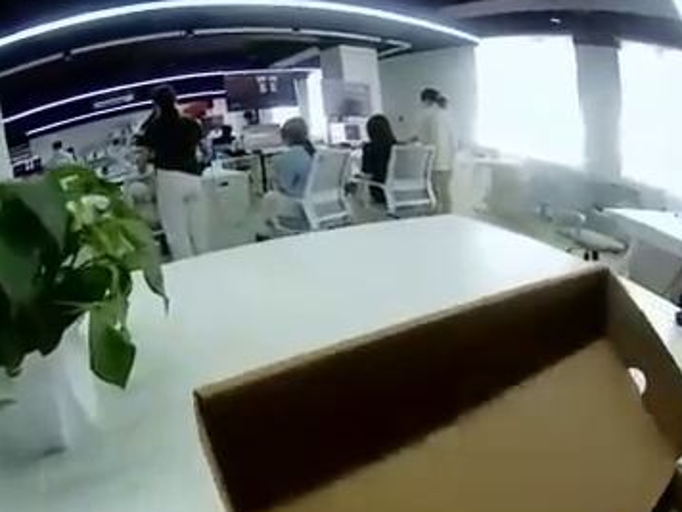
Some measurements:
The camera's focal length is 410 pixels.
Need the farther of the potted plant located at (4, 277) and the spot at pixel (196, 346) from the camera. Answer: the spot at pixel (196, 346)
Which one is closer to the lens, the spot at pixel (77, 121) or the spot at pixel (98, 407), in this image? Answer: the spot at pixel (98, 407)
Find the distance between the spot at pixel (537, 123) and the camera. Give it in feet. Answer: ~14.4 ft
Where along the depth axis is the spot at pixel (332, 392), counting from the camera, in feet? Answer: ~0.5 ft
